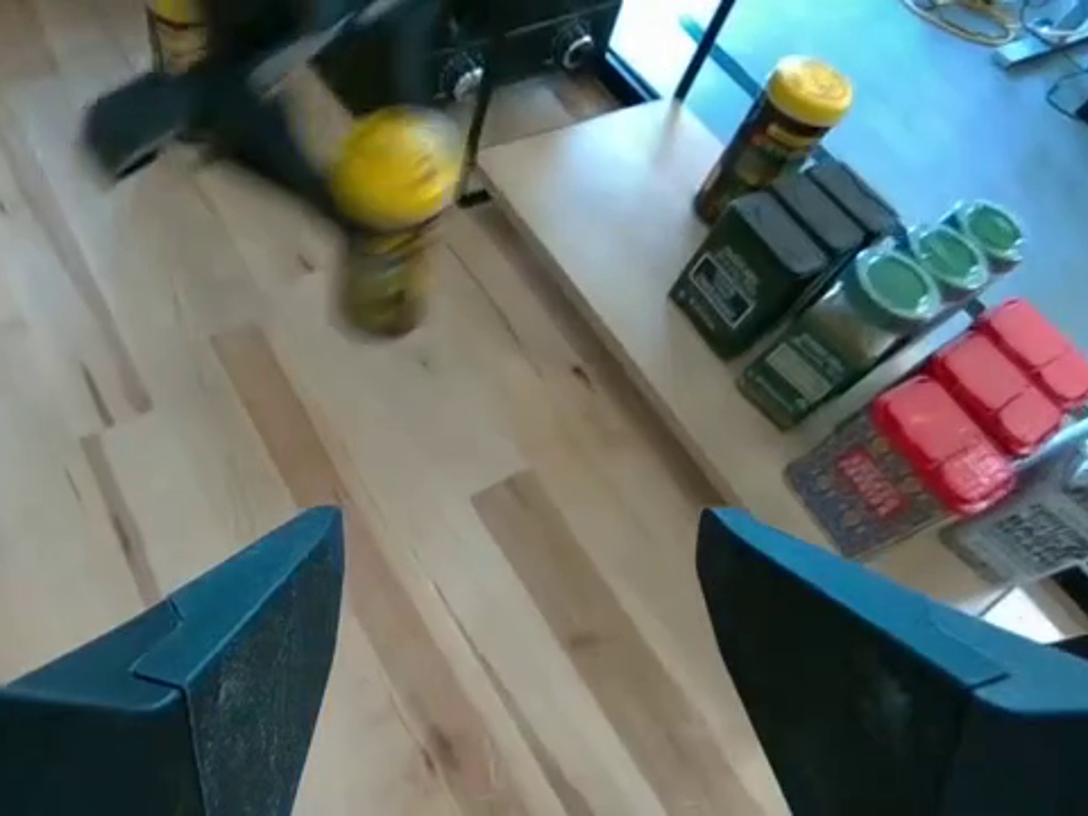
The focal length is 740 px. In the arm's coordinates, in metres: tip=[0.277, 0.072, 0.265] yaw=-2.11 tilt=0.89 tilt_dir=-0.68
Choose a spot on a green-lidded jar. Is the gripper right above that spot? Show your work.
Green-lidded jar: at (878, 304)
Where the gripper would land: (371, 735)
Offset right in the picture ≈ 0.214 m
Offset up in the picture ≈ 0.177 m
Picture right, in the arm's axes = (cos(yaw), sin(yaw)) = (cos(-2.11), sin(-2.11)) = (-0.513, -0.858)
Picture up, in the arm's axes = (-sin(yaw), cos(yaw)) = (0.858, -0.513)
Move = offset right × picture right + offset up × picture up = 0.214 × (-0.513, -0.858) + 0.177 × (0.858, -0.513) = (0.042, -0.274) m
Target = tip + move = (0.277, 0.072) + (0.042, -0.274) = (0.319, -0.202) m
Length of the move = √(0.042² + (-0.274)²) = 0.277 m
Lined up (within 0.02 m)? 0.277 ≥ 0.02, so no
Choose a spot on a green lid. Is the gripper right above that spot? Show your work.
Green lid: at (948, 257)
Where the gripper would land: (371, 735)
Offset right in the picture ≈ 0.261 m
Offset up in the picture ≈ 0.210 m
Picture right, in the arm's axes = (cos(yaw), sin(yaw)) = (cos(-2.11), sin(-2.11)) = (-0.513, -0.858)
Picture up, in the arm's axes = (-sin(yaw), cos(yaw)) = (0.858, -0.513)
Move = offset right × picture right + offset up × picture up = 0.261 × (-0.513, -0.858) + 0.210 × (0.858, -0.513) = (0.046, -0.332) m
Target = tip + move = (0.277, 0.072) + (0.046, -0.332) = (0.323, -0.260) m
Length of the move = √(0.046² + (-0.332)²) = 0.335 m
Lined up (within 0.02 m)? 0.335 ≥ 0.02, so no
